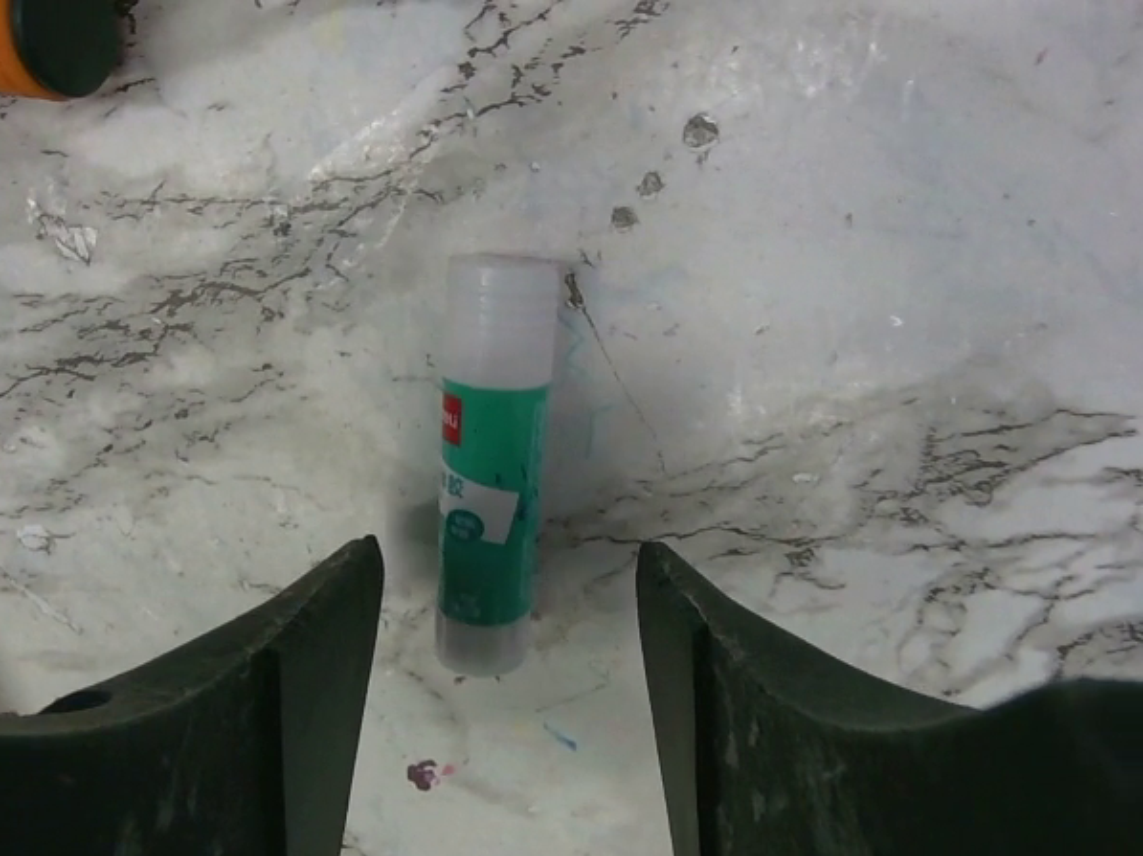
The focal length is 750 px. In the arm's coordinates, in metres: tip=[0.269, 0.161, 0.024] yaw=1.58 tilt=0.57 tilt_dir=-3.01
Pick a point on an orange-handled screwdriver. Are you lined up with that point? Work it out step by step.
Orange-handled screwdriver: at (46, 48)
Spot straight below the gripper: (506, 563)
Offset right in the image ≈ -0.066 m
Offset up in the image ≈ 0.092 m
Image right, in the arm's axes = (cos(yaw), sin(yaw)) = (cos(1.58), sin(1.58)) = (-0.009, 1.000)
Image up, in the arm's axes = (-sin(yaw), cos(yaw)) = (-1.000, -0.009)
Move = offset right × image right + offset up × image up = -0.066 × (-0.009, 1.000) + 0.092 × (-1.000, -0.009) = (-0.091, -0.067) m
New position = tip + move = (0.269, 0.161) + (-0.091, -0.067) = (0.178, 0.094) m
Length of the move = √((-0.091)² + (-0.067)²) = 0.113 m
Lined up (within 0.02 m)? 0.113 ≥ 0.02, so no
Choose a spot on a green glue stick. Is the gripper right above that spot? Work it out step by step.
Green glue stick: at (498, 353)
Spot straight below the gripper: (506, 563)
Offset right in the image ≈ 0.000 m
Offset up in the image ≈ 0.042 m
Image right, in the arm's axes = (cos(yaw), sin(yaw)) = (cos(1.58), sin(1.58)) = (-0.009, 1.000)
Image up, in the arm's axes = (-sin(yaw), cos(yaw)) = (-1.000, -0.009)
Move = offset right × image right + offset up × image up = 0.000 × (-0.009, 1.000) + 0.042 × (-1.000, -0.009) = (-0.042, 0.000) m
New position = tip + move = (0.269, 0.161) + (-0.042, 0.000) = (0.227, 0.161) m
Length of the move = √((-0.042)² + 0.000²) = 0.042 m
Lined up (within 0.02 m)? 0.042 ≥ 0.02, so no
